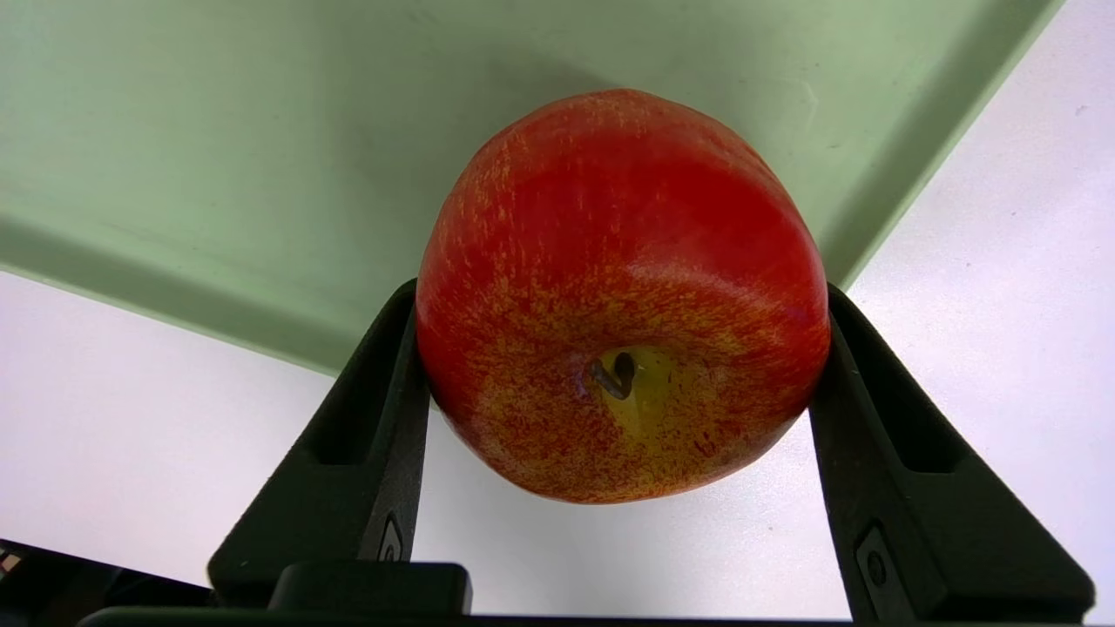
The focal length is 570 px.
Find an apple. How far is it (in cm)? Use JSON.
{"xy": [621, 306], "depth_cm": 7.6}
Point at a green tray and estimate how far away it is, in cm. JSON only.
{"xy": [241, 138], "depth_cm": 14.0}
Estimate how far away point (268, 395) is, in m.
0.182
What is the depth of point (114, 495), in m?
0.205
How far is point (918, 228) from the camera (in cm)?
15.3
